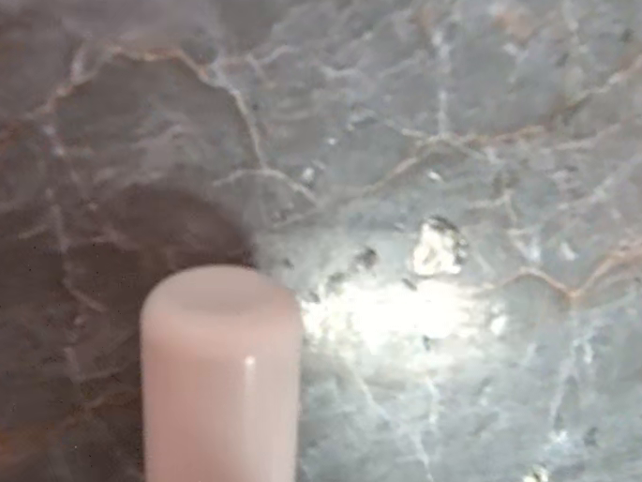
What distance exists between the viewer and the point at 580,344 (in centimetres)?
10.1

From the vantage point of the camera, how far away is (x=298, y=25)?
0.073 meters

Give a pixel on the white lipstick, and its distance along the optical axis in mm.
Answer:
(220, 453), 71 mm

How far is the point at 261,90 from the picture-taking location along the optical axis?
0.074 m

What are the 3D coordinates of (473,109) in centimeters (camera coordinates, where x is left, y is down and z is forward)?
(-1.8, -1.5, 8.3)

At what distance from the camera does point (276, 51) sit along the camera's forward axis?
73 millimetres

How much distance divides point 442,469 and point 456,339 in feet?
0.069

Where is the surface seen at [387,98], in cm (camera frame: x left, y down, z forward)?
(-0.7, -1.6, 7.9)

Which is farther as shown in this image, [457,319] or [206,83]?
[457,319]

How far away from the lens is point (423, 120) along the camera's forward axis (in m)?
0.081

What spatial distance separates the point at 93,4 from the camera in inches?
2.57

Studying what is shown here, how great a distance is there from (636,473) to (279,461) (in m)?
0.068

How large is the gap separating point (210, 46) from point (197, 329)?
0.098 ft

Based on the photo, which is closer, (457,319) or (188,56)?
(188,56)

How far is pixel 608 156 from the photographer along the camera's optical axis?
9.1 centimetres

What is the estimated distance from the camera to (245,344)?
68mm

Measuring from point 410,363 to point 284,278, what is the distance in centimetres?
2.3
